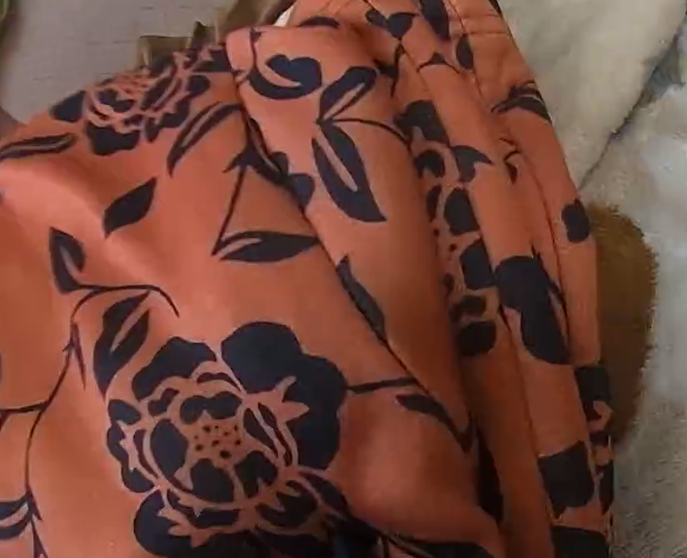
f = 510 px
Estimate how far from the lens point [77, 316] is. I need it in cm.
I'd estimate 14cm.
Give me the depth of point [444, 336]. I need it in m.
It's roughly 0.10m from the lens.
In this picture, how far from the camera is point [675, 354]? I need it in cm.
Point [675, 354] sits about 10cm away.
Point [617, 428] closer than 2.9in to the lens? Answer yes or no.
No
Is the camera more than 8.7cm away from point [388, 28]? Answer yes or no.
Yes
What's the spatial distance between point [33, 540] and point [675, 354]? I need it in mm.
Around 192mm, point to point.
